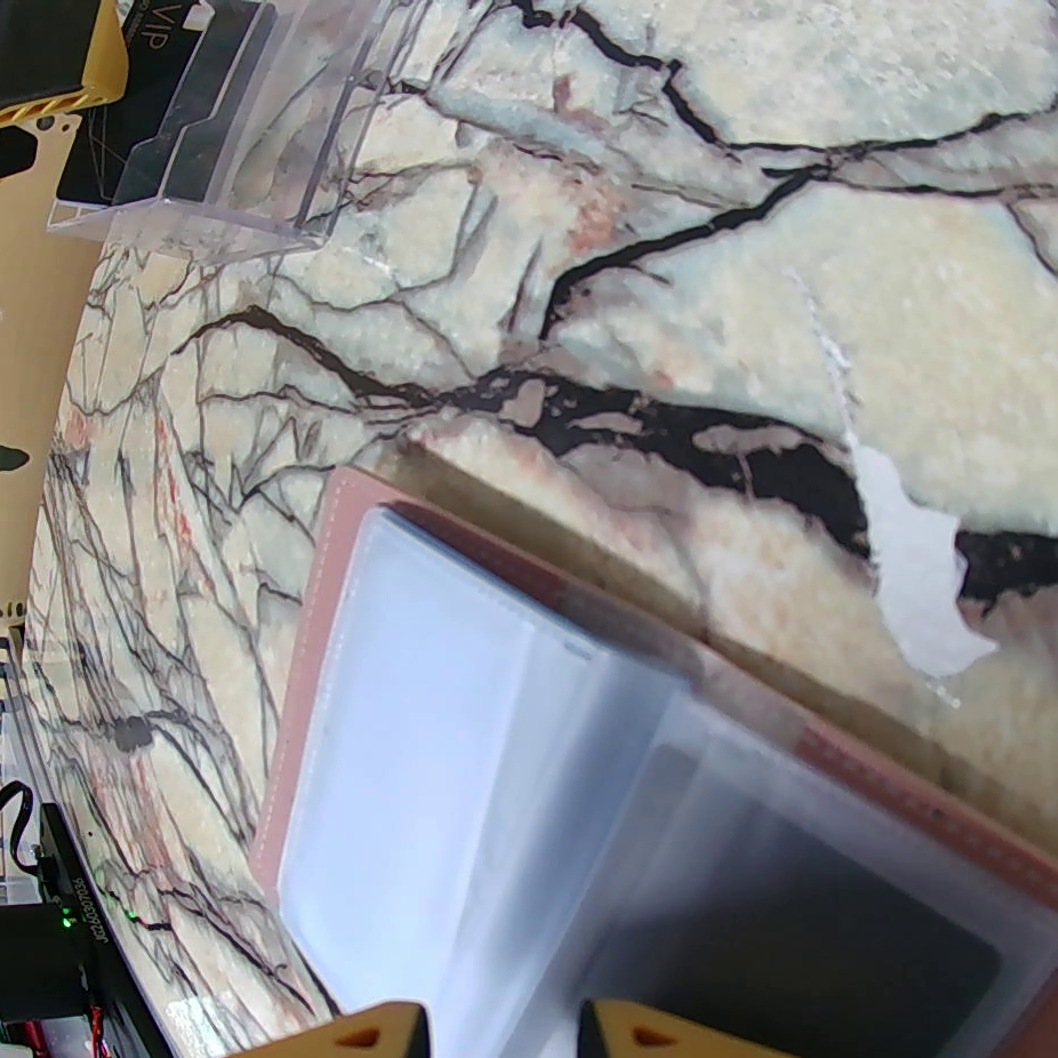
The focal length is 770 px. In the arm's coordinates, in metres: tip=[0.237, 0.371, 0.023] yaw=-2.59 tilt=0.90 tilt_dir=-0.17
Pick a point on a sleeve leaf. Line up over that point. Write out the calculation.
Sleeve leaf: pixel (559, 823)
Where the gripper would land: (588, 945)
Gap right in the image: about -0.006 m
Gap up in the image: about 0.018 m
Image right, in the arm's axes = (cos(yaw), sin(yaw)) = (cos(-2.59), sin(-2.59)) = (-0.852, -0.524)
Image up, in the arm's axes = (-sin(yaw), cos(yaw)) = (0.524, -0.852)
Move = gap right * image right + gap up * image up = -0.006 * (-0.852, -0.524) + 0.018 * (0.524, -0.852) = (0.015, -0.012) m
Goal = tip + move = (0.237, 0.371) + (0.015, -0.012) = (0.252, 0.359) m
Length of the move = sqrt(0.015^2 + (-0.012)^2) = 0.019 m
Lined up to begin with (within 0.02 m)? 0.019 < 0.02, so yes
